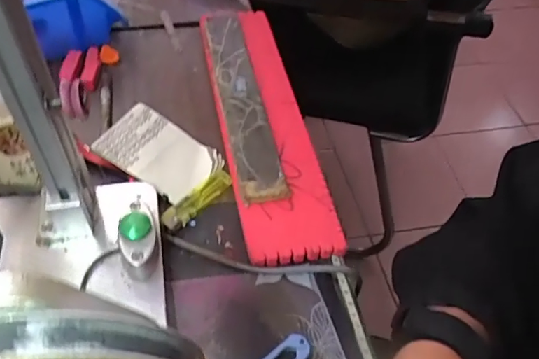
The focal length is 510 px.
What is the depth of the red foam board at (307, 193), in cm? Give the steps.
Opposite edges: (238, 13), (300, 262)
Physical span ≈ 25.5 cm
Apparent span = √((300 − 238)² + (262 − 13)²) = 257 px
Distance from the camera = focal length × physical span ÷ apparent span = 510 × 25.5 ÷ 257 = 50.6 cm
